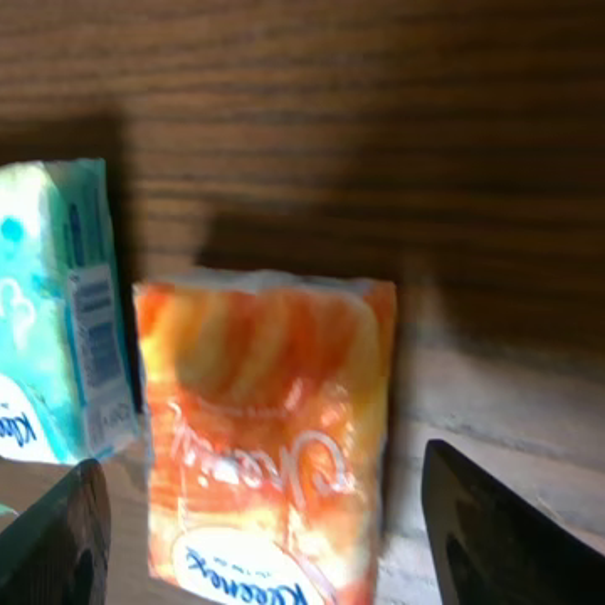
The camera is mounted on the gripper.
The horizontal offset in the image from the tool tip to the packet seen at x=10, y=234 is 55 mm to the left.
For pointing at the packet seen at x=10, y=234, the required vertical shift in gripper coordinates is up.
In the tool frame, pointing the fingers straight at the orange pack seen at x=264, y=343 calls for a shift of 3 mm to the right and 22 mm up.
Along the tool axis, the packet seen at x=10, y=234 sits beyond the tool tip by 47 mm.
